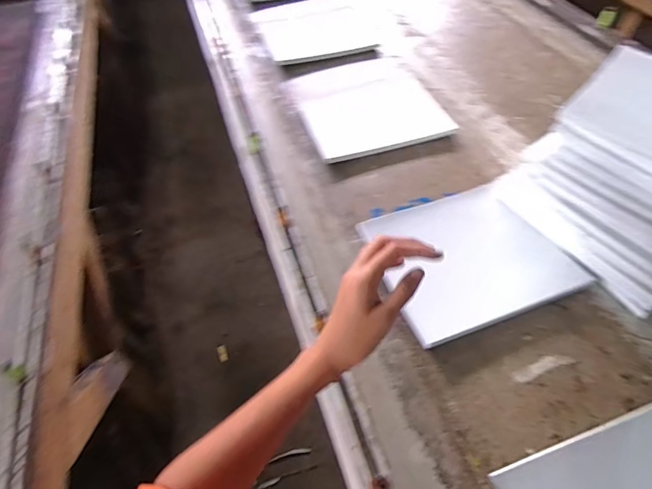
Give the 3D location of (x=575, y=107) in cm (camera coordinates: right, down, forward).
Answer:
(31.2, -17.1, 50.4)

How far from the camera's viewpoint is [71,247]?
0.764 meters

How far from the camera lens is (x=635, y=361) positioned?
0.522 m

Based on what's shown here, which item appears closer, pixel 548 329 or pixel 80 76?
pixel 548 329

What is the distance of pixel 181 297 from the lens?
169.2cm

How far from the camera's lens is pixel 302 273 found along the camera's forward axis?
1.921 feet

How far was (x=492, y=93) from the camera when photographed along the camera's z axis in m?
0.873

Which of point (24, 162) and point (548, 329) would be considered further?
point (24, 162)

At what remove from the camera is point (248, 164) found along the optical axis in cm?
76.1

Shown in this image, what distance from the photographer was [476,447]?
0.472 m

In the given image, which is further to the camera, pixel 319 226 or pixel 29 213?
pixel 29 213

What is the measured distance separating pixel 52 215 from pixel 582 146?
885mm

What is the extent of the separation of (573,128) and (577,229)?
0.142m

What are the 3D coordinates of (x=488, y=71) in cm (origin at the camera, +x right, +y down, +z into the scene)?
(36.5, -38.8, 90.7)

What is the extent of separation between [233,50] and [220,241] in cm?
92.5

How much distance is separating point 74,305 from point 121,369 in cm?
19.8

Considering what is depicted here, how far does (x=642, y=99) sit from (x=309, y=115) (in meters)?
0.568

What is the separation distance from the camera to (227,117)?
0.868 metres

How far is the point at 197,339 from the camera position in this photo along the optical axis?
1394 millimetres

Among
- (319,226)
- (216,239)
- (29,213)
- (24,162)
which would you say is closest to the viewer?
(319,226)

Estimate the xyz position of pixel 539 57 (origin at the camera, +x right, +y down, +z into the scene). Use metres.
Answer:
(0.480, -0.419, 0.908)

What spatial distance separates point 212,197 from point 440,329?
55.58 inches

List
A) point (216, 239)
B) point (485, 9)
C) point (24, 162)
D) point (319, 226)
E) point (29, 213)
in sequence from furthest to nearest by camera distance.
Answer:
point (216, 239) → point (485, 9) → point (24, 162) → point (29, 213) → point (319, 226)
